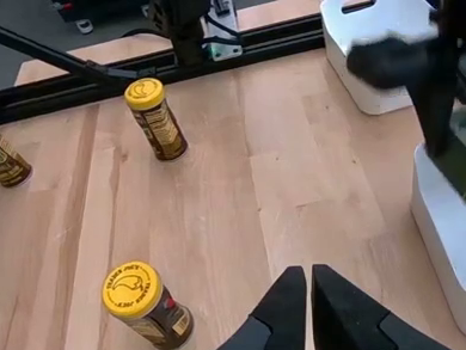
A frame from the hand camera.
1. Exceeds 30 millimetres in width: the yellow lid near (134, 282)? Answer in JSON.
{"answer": true}
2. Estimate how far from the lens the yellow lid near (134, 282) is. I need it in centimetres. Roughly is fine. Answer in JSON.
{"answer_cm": 32}
